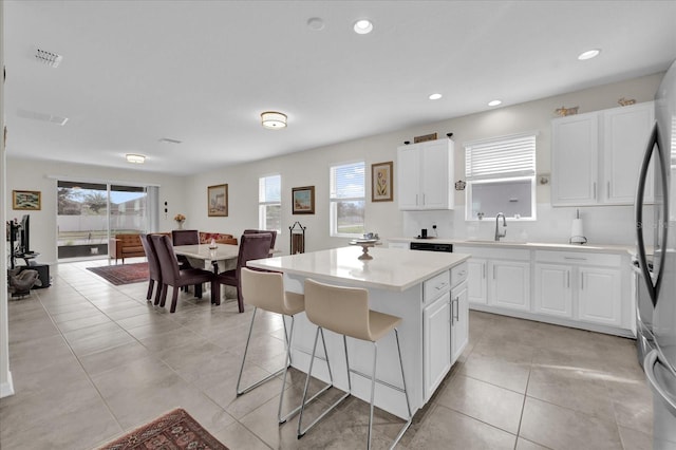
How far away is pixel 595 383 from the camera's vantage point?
2125 mm

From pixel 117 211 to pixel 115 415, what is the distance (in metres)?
8.83

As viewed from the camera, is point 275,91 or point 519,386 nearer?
point 519,386

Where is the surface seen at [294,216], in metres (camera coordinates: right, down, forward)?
(-1.00, -0.20, 6.64)

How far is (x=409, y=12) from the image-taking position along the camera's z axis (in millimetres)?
2148

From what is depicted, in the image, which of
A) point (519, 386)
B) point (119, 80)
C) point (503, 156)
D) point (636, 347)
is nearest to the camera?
point (519, 386)

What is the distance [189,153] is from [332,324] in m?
6.45

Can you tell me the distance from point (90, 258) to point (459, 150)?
9890 mm

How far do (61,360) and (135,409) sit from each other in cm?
124

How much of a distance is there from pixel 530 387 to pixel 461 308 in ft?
2.22

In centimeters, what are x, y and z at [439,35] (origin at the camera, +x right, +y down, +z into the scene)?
(84, -157, 242)

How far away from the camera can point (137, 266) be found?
7.16 m

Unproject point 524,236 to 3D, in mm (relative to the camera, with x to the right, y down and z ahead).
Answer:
(2379, 142, 3727)

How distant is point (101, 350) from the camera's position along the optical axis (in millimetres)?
2703

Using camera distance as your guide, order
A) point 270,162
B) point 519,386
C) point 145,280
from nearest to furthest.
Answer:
point 519,386
point 145,280
point 270,162

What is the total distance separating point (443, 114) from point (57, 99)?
16.6ft

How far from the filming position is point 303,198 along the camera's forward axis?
6406 millimetres

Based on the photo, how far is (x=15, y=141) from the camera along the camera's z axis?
5.48 meters

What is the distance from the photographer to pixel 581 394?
200 cm

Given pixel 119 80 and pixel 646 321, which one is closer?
pixel 646 321

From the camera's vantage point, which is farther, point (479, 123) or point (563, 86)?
point (479, 123)

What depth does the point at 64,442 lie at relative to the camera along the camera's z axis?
161 cm

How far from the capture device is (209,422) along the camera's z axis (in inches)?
69.1
